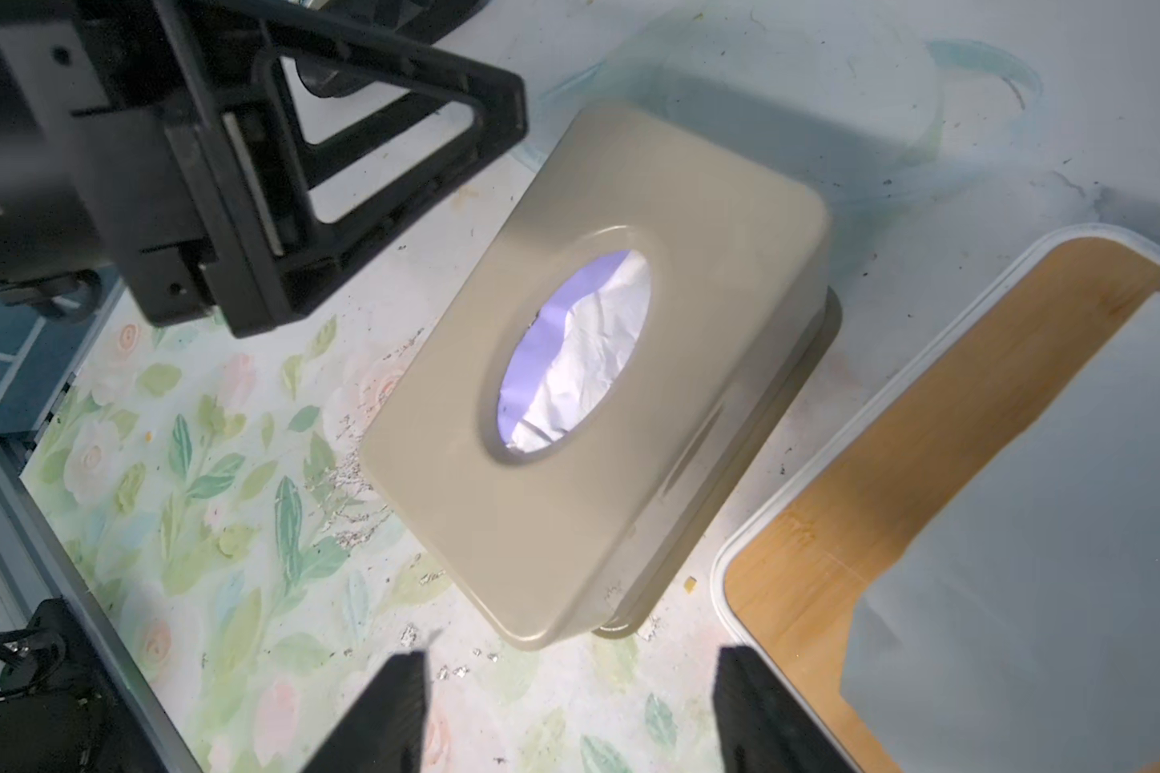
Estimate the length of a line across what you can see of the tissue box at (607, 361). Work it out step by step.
True size ≈ 17.5 cm
Opposite edges: (463, 591), (737, 156)
Size in pixels = √((737 - 463)² + (591 - 156)²) = 514 px
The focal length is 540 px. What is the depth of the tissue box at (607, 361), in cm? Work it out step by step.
Depth = focal length × true size / size in pixels = 540 × 17.5 / 514 = 18.4 cm
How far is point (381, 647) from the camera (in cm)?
30.4
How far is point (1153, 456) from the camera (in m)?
0.13
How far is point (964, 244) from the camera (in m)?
0.25
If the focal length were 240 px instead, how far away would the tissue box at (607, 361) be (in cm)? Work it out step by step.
Depth = focal length × true size / size in pixels = 240 × 17.5 / 514 = 8.2 cm
